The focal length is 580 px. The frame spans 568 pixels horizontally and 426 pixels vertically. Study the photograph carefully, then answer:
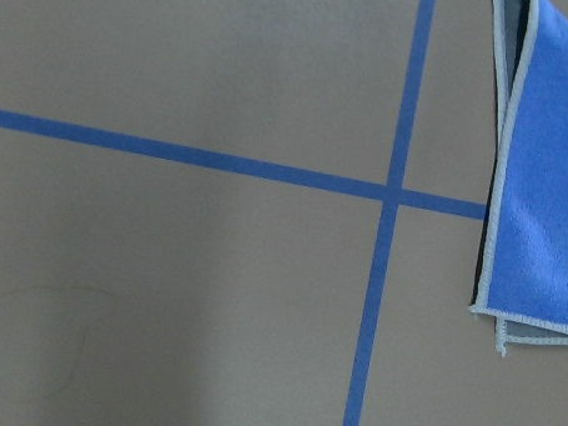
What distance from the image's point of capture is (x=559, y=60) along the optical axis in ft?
1.16

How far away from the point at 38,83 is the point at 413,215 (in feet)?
0.79

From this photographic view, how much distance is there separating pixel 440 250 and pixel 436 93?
10.0cm

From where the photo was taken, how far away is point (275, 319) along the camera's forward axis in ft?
1.16

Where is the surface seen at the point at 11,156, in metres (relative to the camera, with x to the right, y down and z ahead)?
(-0.161, -0.033, 0.355)

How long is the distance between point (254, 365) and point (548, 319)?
0.608ft

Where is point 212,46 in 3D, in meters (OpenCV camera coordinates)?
(-0.043, -0.101, 0.360)

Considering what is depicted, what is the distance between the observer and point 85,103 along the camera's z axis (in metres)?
0.36

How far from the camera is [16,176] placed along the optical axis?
354mm

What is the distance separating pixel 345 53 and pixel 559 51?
13.4 centimetres

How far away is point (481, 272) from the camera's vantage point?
0.36m

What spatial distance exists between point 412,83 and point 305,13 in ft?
0.26

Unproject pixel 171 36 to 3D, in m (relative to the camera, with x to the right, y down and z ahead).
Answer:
(-0.068, -0.107, 0.360)

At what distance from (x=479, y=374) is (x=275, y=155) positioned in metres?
0.19

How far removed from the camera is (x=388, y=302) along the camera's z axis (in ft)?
1.17

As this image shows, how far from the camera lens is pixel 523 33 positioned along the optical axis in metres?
0.36

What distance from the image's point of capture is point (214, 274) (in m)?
0.35

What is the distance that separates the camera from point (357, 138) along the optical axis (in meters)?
0.36
